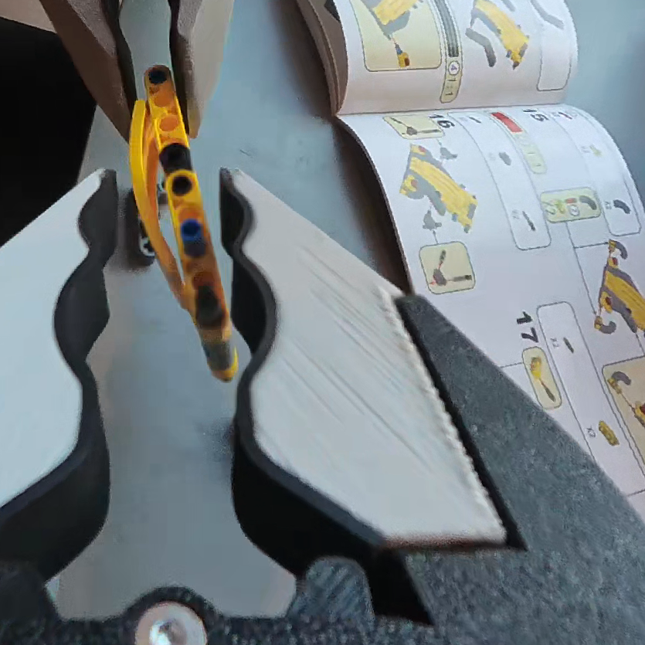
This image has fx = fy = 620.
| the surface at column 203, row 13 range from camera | 14.6 cm |
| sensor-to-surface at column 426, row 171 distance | 25.7 cm |
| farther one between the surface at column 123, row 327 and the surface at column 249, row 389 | the surface at column 123, row 327 |
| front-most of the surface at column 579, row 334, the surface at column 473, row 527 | the surface at column 473, row 527 |
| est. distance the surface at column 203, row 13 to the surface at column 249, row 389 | 11.0 cm |
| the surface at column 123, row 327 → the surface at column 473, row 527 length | 14.5 cm |
